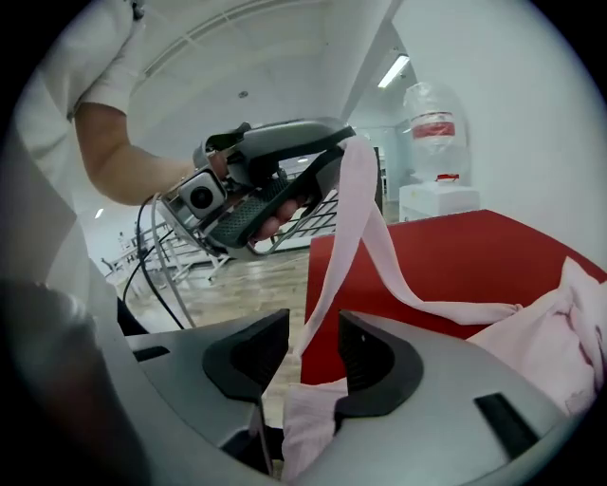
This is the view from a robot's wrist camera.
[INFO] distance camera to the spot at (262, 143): 103mm.
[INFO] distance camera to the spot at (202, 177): 105mm.
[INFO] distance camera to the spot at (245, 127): 123mm.
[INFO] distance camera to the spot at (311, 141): 92mm.
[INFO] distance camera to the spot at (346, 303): 198mm.
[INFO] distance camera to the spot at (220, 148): 122mm.
